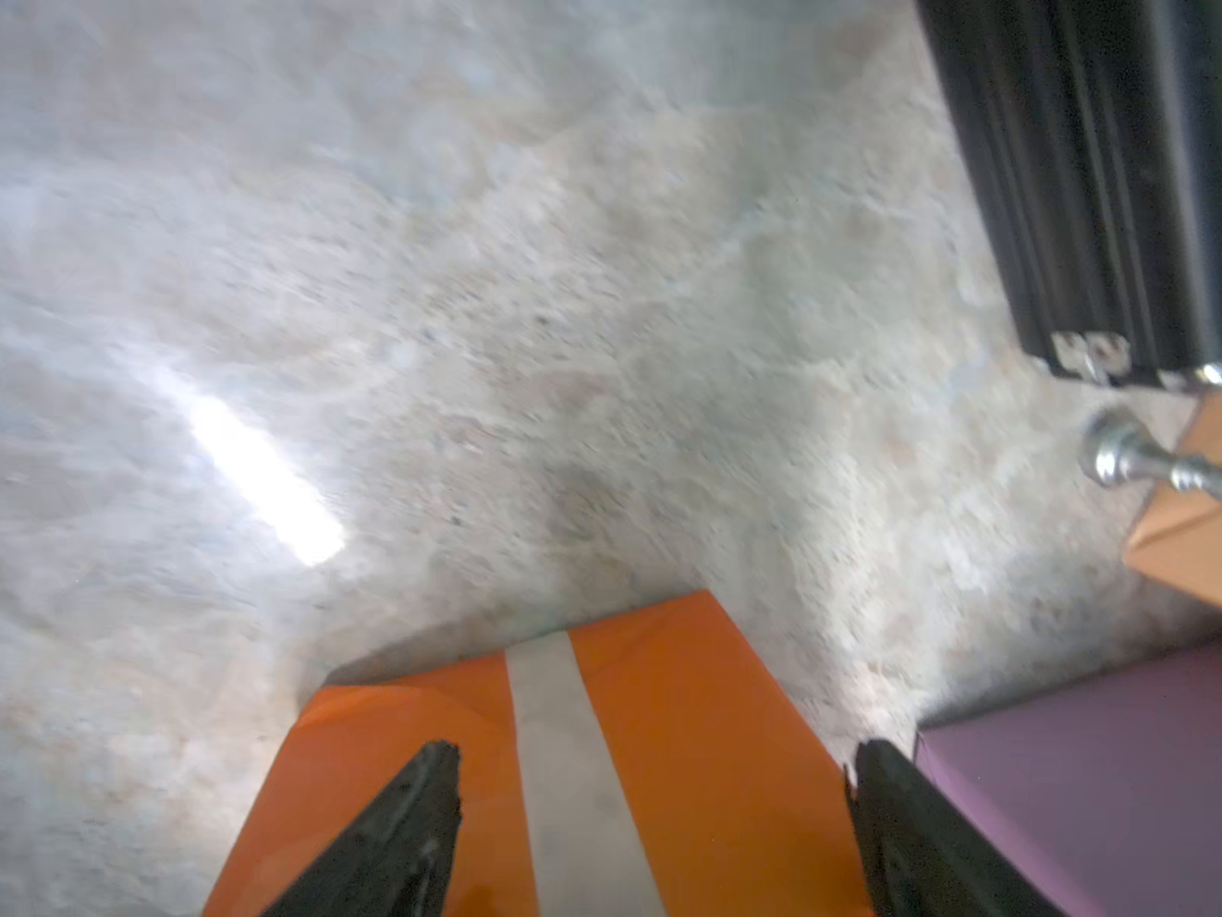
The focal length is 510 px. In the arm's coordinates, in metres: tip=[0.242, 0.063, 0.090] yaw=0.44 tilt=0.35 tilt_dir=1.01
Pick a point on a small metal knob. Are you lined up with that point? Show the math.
Small metal knob: pixel (1123, 460)
Going straight down, the gripper lands at: (584, 561)
Offset right in the picture: about 0.224 m
Offset up in the picture: about 0.018 m
Picture right, in the arm's axes = (cos(yaw), sin(yaw)) = (cos(0.44), sin(0.44)) = (0.905, 0.426)
Picture up, in the arm's axes = (-sin(yaw), cos(yaw)) = (-0.426, 0.905)
Move = offset right * picture right + offset up * picture up = 0.224 * (0.905, 0.426) + 0.018 * (-0.426, 0.905) = (0.195, 0.112) m
New position = tip + move = (0.242, 0.063) + (0.195, 0.112) = (0.437, 0.175) m
Length of the move = sqrt(0.195^2 + 0.112^2) = 0.225 m
Lined up (within 0.02 m)? 0.225 >= 0.02, so no
